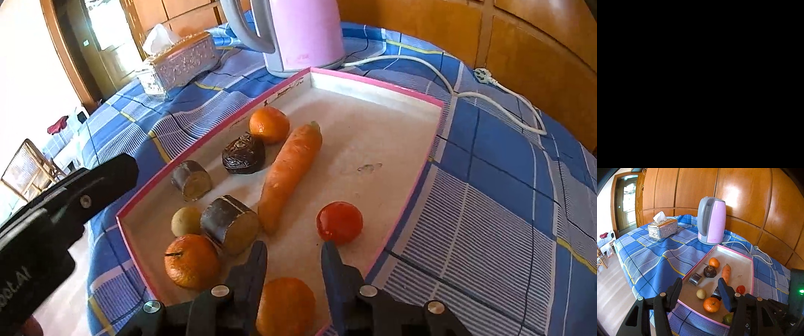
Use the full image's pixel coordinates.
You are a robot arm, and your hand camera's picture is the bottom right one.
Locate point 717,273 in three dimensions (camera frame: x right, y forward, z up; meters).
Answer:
(0.060, 0.258, -0.051)

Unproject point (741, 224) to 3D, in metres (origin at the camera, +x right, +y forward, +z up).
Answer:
(0.288, 0.460, 0.233)

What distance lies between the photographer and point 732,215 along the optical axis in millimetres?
455

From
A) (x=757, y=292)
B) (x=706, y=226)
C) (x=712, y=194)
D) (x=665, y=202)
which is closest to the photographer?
(x=757, y=292)

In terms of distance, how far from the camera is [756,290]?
0.693 feet

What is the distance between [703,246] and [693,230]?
21.3 cm

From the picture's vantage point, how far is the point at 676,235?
1.545 feet

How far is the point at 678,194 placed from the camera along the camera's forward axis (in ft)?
1.728

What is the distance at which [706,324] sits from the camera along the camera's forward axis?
0.130 metres

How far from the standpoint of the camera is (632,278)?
7.83 inches

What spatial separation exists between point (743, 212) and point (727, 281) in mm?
469

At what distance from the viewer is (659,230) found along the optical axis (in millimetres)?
356

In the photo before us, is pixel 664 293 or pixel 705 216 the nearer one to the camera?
pixel 664 293

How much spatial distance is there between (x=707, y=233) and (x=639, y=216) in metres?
2.269

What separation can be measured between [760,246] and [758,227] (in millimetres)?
146

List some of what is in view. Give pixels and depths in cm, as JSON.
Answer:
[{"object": "green fruit", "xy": [727, 318], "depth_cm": 12.3}, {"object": "blue checked tablecloth", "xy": [651, 250], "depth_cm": 32.1}, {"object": "silver tissue box", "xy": [662, 229], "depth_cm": 36.8}, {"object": "pink electric kettle", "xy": [712, 221], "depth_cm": 32.8}]

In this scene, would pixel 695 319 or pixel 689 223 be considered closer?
pixel 695 319

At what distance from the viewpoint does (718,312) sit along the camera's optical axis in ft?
0.503
